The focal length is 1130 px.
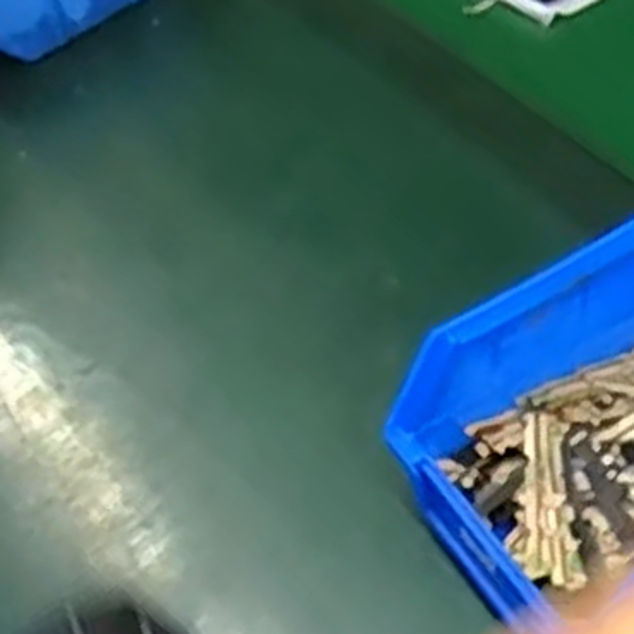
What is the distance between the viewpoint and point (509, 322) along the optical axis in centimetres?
37.0

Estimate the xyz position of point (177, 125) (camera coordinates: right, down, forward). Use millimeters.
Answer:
(-65, -89, 538)

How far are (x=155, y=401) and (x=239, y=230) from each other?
3.44 inches

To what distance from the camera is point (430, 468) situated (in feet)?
1.227

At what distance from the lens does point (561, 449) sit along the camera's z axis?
383mm

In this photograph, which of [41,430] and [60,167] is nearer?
[41,430]

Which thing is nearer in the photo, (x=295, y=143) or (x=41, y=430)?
(x=41, y=430)

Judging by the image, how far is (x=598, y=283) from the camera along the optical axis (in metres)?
0.382

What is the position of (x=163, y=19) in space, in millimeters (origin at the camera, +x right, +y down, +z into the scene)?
(-81, -157, 611)

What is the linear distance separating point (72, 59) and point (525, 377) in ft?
1.072

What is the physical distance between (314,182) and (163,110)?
0.314 ft

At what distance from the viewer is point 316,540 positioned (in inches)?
16.14

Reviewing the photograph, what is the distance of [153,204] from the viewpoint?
510 mm

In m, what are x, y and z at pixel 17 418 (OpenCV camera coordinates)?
(-0.118, 0.041, 0.452)

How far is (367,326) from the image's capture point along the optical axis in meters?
0.465

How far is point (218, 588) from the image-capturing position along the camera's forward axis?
398 mm

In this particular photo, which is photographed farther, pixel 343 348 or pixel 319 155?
pixel 319 155

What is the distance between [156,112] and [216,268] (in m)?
0.105

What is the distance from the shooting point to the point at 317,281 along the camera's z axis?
475 millimetres

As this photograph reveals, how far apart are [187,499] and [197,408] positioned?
4.0cm

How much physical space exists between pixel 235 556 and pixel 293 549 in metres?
0.021
